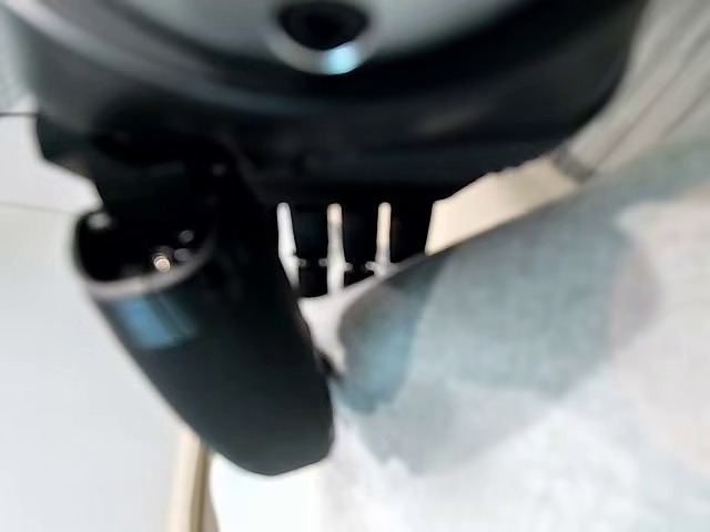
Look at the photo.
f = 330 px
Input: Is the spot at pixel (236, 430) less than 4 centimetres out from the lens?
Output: No.
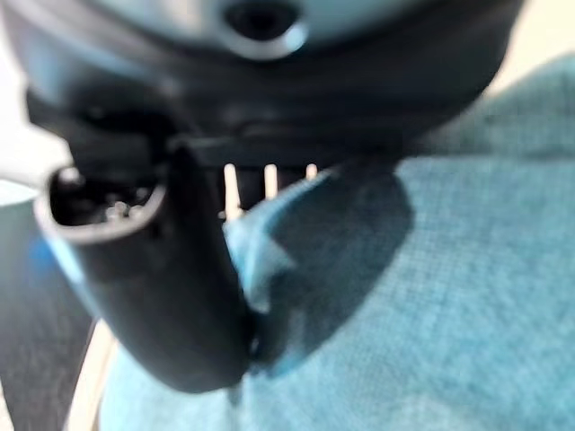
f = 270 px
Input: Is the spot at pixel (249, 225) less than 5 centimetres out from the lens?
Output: No.
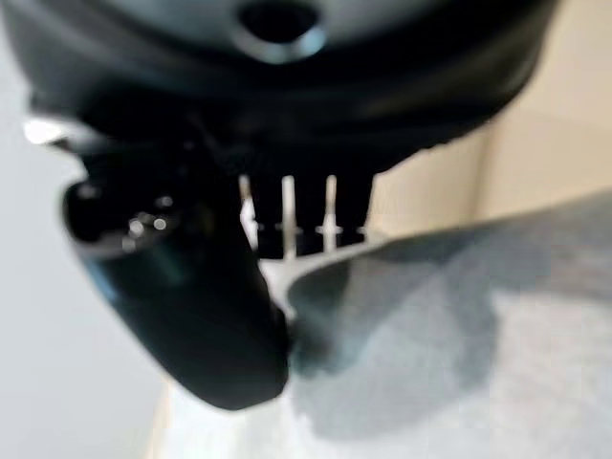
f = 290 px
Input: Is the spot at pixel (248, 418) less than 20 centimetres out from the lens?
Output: Yes.
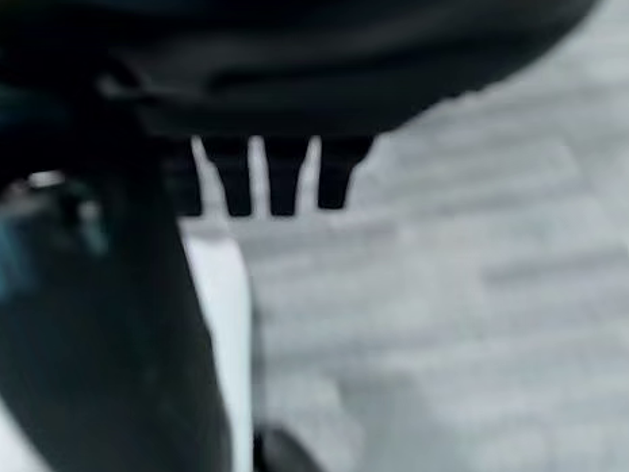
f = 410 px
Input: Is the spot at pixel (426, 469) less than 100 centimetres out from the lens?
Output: Yes.
